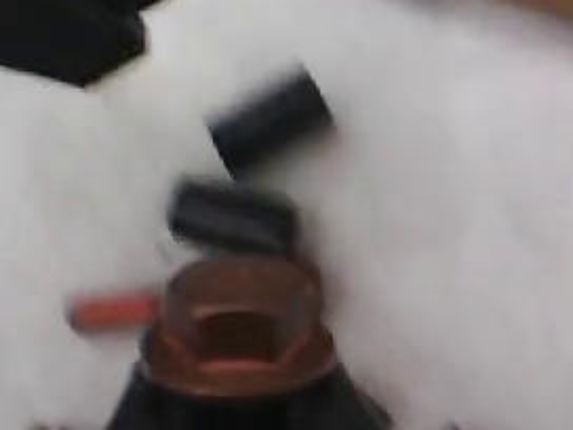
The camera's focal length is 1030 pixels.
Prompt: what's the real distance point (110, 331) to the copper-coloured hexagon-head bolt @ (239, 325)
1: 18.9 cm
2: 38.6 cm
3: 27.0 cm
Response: 1

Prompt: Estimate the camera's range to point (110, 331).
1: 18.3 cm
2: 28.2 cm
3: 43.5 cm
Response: 2

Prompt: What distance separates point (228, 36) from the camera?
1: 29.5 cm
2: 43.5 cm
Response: 1

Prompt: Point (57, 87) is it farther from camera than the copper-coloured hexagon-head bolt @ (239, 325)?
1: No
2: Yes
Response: 2

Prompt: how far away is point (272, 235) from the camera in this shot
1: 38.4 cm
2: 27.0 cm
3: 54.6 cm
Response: 2

